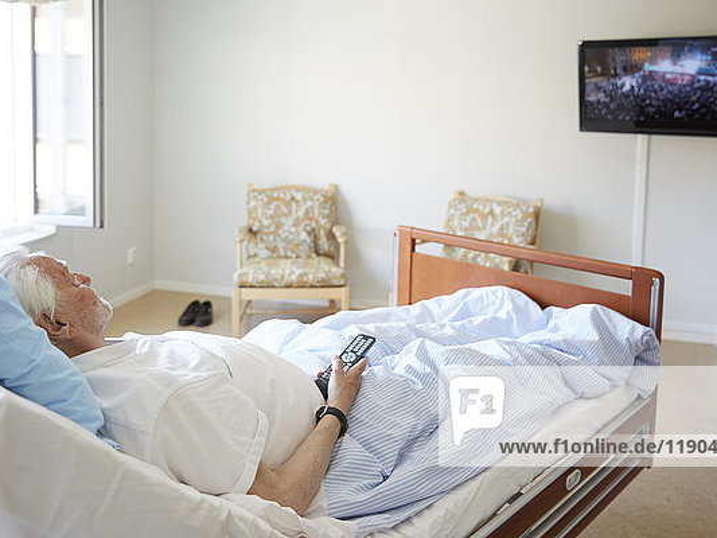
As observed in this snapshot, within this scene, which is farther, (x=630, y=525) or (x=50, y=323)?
(x=630, y=525)

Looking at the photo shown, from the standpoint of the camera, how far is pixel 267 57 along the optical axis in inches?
214

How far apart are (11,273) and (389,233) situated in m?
3.75

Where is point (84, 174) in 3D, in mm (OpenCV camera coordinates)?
(-1330, -460, 4263)

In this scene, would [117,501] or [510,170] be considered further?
[510,170]

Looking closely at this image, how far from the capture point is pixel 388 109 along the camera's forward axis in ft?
17.3

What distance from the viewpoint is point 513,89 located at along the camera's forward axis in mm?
5029

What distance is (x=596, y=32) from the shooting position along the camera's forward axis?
484 centimetres

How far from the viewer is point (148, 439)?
1.56m

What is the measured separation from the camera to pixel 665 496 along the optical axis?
9.99 feet

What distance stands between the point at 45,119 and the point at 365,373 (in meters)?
2.74

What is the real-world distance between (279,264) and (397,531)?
3.24 metres

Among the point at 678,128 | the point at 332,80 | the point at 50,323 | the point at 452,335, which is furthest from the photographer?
the point at 332,80

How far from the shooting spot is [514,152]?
508 cm

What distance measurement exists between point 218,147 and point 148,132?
46 centimetres

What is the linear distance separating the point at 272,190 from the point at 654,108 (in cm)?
222

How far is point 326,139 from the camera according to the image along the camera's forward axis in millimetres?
5406

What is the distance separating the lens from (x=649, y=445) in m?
2.62

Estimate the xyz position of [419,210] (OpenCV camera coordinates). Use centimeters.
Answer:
(37, -35, 531)

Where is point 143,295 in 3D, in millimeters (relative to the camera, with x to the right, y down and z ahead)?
(-1381, 168, 5641)

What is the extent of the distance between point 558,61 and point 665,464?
248cm

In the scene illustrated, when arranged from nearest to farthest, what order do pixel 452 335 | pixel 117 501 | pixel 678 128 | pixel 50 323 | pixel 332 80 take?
pixel 117 501 → pixel 50 323 → pixel 452 335 → pixel 678 128 → pixel 332 80
